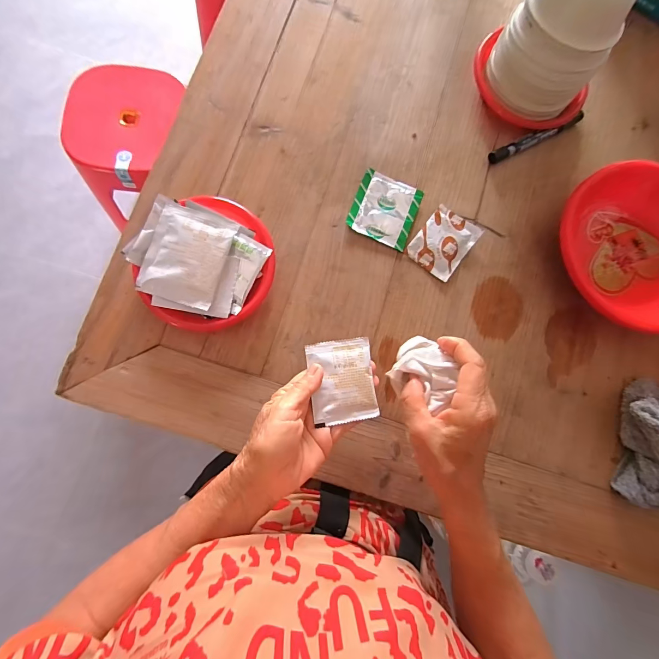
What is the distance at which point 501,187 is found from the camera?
1.393ft

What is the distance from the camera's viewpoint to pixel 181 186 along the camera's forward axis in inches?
15.52

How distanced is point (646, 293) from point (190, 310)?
1.653 ft

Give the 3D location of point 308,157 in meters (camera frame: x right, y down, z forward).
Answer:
(-0.025, -0.207, 0.415)

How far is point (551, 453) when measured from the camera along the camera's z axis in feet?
1.246

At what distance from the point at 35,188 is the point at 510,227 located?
1.510 meters

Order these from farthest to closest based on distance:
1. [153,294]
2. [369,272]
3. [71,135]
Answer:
1. [71,135]
2. [369,272]
3. [153,294]

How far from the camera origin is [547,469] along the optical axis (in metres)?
0.377

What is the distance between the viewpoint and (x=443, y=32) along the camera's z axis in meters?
0.453

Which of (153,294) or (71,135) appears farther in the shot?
(71,135)

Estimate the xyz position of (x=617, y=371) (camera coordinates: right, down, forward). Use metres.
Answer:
(0.331, 0.049, 0.396)

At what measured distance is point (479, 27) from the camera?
46.0cm

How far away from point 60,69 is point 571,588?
7.371ft

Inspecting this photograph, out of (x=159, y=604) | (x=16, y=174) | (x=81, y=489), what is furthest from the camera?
(x=16, y=174)

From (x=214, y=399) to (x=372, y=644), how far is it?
0.248 m

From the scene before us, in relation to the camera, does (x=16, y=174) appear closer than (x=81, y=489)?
No

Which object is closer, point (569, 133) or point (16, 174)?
point (569, 133)

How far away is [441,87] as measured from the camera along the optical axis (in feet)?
1.456

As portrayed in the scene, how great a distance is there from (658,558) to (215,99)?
2.357 ft

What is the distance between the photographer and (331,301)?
1.279 feet

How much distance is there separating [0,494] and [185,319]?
1.212 metres

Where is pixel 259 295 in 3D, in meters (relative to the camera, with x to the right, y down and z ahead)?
(-0.075, -0.037, 0.370)

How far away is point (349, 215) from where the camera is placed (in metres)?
0.404
